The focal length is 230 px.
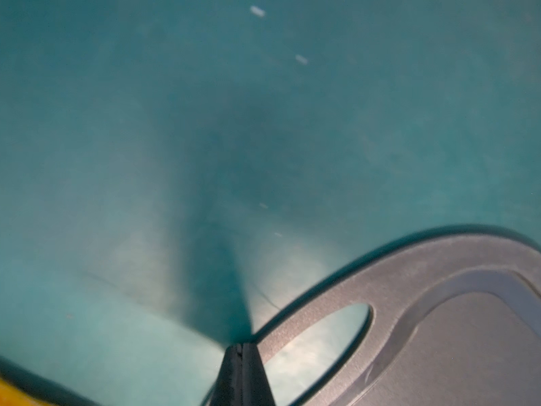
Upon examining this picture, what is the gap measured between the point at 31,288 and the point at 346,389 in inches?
5.31

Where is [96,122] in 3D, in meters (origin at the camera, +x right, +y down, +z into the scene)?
(-0.051, -0.022, 0.062)

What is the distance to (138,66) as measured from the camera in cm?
6.0

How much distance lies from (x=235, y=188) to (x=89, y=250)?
0.181 feet

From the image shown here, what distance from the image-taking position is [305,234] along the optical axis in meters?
0.081

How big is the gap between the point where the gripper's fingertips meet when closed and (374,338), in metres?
0.053

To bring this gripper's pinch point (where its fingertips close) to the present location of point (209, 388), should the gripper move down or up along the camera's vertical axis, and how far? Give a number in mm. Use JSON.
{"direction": "down", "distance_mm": 25}

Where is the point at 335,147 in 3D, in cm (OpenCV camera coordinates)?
(2.0, -1.6, 7.3)

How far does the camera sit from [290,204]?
7.7cm

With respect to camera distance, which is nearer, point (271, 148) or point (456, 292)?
point (271, 148)

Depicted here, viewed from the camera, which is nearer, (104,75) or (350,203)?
(104,75)

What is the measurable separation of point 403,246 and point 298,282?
40 millimetres

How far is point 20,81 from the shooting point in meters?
0.057

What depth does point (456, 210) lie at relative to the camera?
8.5 centimetres

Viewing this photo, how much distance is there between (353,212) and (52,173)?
9.8 cm

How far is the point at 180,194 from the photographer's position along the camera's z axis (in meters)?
0.071

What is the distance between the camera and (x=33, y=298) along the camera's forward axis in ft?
0.246

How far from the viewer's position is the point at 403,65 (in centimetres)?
6.9

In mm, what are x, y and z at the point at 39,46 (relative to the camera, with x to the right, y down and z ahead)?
(-61, -39, 55)

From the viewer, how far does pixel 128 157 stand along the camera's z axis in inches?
2.60

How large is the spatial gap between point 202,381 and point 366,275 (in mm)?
83

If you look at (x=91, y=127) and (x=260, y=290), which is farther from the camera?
(x=260, y=290)

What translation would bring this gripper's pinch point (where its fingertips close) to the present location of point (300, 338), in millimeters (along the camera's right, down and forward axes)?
(22, -2, 1)

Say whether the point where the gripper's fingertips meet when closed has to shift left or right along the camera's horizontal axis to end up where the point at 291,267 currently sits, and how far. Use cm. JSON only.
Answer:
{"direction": "right", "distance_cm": 1.7}

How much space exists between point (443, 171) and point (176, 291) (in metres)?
0.100
